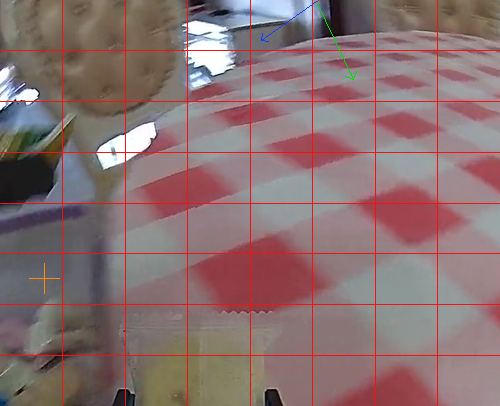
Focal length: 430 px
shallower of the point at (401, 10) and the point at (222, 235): the point at (222, 235)
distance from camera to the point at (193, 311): 20.4 cm
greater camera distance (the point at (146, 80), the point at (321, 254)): the point at (146, 80)
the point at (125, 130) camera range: 109.1 cm
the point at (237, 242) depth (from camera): 25.0 cm
